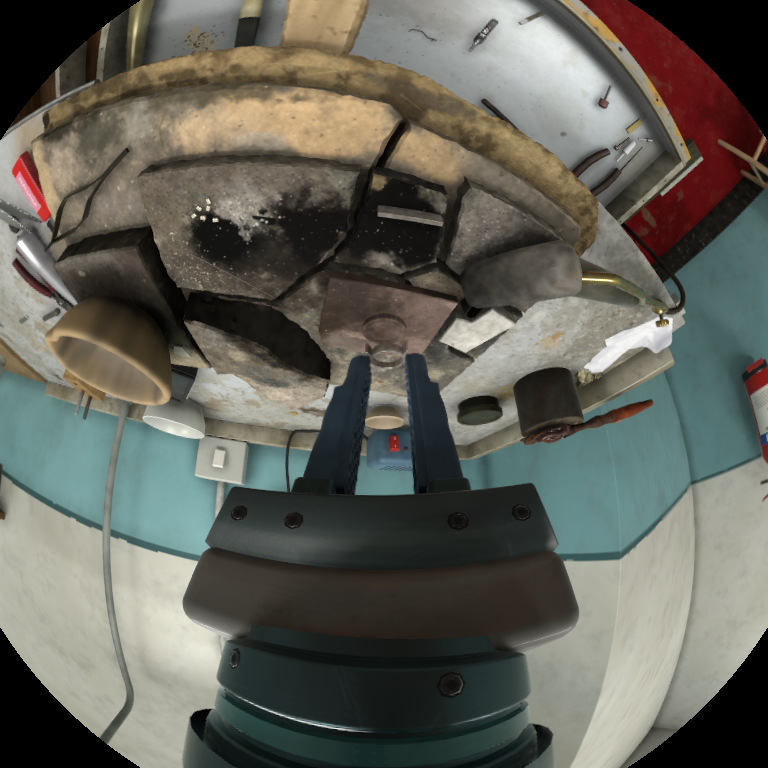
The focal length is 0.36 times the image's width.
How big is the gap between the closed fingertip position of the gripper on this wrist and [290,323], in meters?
0.07

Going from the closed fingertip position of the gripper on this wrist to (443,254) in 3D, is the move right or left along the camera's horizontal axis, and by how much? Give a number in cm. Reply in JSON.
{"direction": "right", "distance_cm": 3.0}

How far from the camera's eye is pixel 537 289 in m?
0.10

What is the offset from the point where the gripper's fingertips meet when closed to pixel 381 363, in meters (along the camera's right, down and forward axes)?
(-0.004, -0.002, 0.001)

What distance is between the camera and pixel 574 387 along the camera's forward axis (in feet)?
0.93

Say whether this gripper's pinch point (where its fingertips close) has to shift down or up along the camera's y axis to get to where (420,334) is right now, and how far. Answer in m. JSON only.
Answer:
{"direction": "up", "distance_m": 0.022}

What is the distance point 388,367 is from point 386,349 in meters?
0.02

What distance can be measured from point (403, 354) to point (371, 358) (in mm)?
19

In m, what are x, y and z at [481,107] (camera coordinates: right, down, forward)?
(0.093, -0.264, 0.153)

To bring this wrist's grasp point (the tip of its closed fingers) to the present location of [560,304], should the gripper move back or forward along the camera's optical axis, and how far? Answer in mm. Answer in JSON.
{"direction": "forward", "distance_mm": 25}

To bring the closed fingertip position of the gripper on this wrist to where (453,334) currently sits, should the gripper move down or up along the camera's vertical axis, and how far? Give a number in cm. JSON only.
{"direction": "up", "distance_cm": 2.1}

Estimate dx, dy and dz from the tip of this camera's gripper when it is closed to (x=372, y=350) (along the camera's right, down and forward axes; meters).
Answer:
(-0.009, -0.009, -0.011)

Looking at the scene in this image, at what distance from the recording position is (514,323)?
157mm

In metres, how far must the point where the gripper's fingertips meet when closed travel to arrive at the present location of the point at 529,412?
0.22

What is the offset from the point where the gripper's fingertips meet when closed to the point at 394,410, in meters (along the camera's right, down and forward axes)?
(0.012, 0.048, 0.221)

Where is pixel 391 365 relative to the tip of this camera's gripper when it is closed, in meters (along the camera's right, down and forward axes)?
(0.002, -0.001, 0.001)

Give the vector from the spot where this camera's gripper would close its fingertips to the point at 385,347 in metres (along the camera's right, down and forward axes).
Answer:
(-0.002, -0.010, -0.015)

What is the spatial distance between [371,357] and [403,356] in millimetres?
18

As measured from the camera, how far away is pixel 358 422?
0.357ft

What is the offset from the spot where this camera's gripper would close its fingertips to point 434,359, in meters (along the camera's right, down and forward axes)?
(0.038, -0.009, 0.047)
